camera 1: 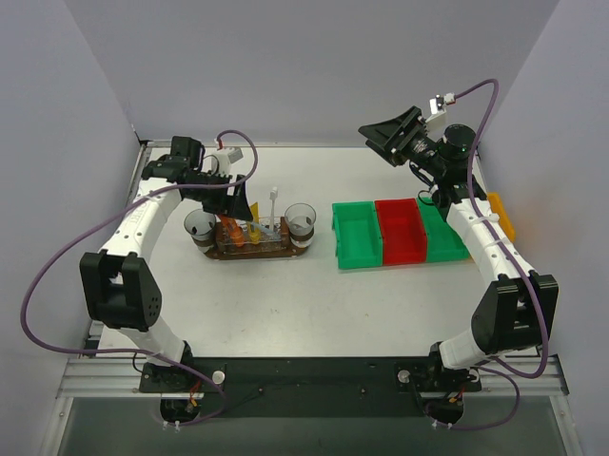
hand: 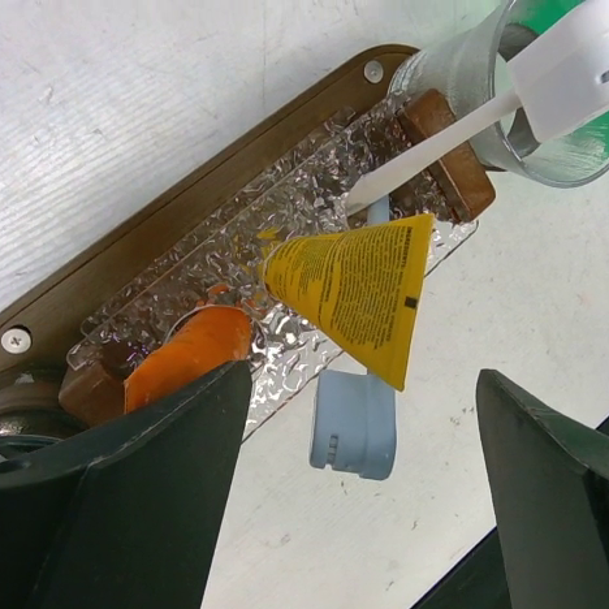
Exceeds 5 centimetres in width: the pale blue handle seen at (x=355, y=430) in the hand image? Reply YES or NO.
NO
